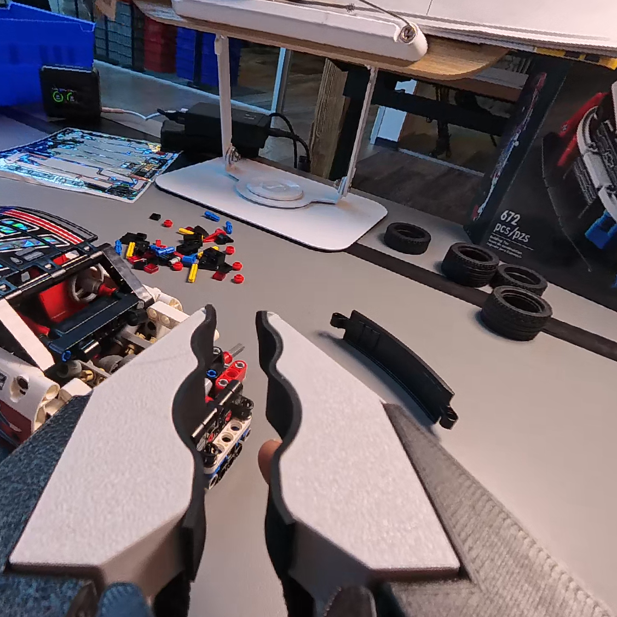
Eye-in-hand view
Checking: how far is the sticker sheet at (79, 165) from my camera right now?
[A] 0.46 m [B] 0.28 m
[A] 0.46 m
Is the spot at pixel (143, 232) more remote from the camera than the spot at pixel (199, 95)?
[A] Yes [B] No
[B] No
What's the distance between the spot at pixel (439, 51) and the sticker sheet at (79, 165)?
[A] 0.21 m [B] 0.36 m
[B] 0.36 m
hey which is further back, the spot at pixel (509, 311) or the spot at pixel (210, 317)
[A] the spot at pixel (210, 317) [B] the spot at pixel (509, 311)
[B] the spot at pixel (509, 311)
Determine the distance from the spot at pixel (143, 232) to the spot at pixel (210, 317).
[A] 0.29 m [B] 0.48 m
[A] 0.29 m
